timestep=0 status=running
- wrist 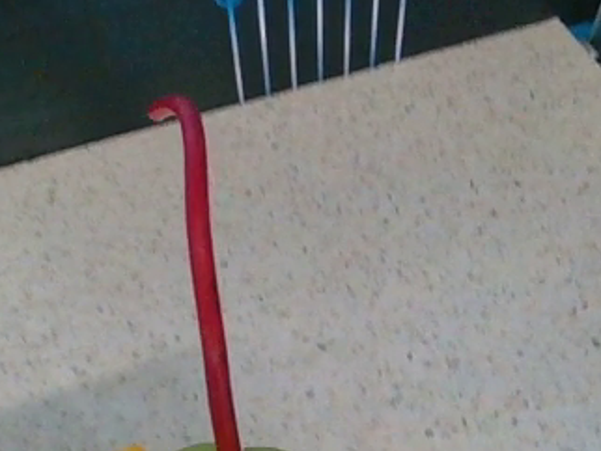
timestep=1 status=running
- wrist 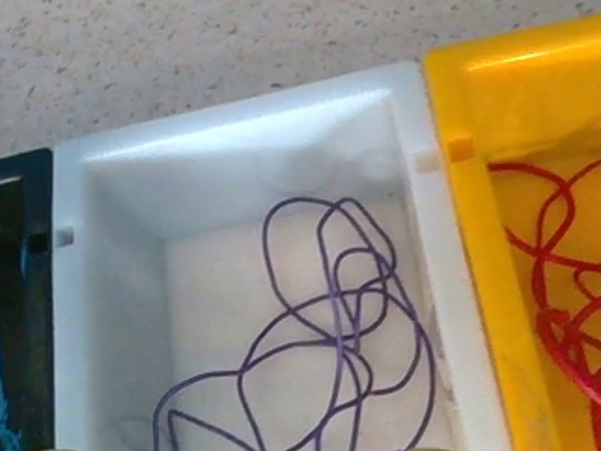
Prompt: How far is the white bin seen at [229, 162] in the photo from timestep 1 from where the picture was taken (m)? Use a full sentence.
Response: The depth of the white bin seen at [229, 162] in the photo from timestep 1 is 0.24 meters.

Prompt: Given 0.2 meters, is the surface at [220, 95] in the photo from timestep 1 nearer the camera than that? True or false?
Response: false

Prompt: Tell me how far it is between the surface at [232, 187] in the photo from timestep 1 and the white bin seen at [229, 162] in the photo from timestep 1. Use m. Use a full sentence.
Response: Between the surface at [232, 187] in the photo from timestep 1 and the white bin seen at [229, 162] in the photo from timestep 1, the distance is 0.02 meters.

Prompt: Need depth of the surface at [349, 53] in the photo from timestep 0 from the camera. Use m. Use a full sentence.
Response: Seen from the camera, the surface at [349, 53] in the photo from timestep 0 lies at a depth of 0.48 meters.

